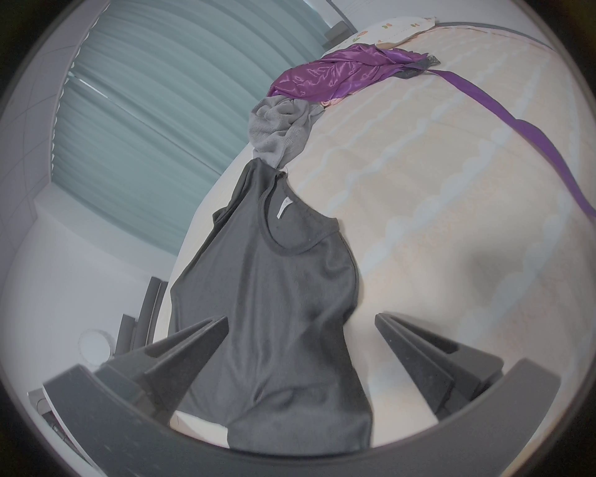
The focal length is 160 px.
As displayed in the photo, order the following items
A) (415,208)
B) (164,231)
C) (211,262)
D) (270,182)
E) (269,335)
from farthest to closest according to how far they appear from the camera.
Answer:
1. (164,231)
2. (211,262)
3. (270,182)
4. (269,335)
5. (415,208)

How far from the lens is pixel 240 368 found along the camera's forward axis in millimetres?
140

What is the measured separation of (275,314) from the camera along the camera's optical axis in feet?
0.483

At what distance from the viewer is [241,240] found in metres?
0.277

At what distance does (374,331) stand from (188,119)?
1.797 meters

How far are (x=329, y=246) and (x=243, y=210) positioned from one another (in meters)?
0.245

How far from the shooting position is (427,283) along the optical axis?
0.080 m

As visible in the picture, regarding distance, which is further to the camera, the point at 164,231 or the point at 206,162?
the point at 164,231

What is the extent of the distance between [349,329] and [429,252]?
0.248ft

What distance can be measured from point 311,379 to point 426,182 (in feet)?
0.568

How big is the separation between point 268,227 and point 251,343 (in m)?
0.151

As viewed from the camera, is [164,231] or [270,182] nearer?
[270,182]

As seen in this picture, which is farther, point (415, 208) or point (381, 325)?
point (415, 208)

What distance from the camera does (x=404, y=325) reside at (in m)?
0.067

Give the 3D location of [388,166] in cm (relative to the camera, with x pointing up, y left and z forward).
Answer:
(7.1, -9.0, 13.7)

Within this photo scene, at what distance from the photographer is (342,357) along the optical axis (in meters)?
0.092

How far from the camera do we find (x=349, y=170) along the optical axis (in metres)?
0.173

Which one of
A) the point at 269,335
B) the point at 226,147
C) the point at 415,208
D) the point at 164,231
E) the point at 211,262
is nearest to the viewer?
the point at 415,208

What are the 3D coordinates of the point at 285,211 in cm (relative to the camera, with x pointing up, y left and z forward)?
(3.6, 1.6, 21.7)

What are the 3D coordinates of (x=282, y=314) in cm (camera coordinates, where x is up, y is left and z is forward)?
(-7.1, 1.4, 14.1)

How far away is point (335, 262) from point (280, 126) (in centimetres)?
29.8

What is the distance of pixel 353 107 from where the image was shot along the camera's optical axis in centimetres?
24.4

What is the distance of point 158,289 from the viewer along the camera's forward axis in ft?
5.526
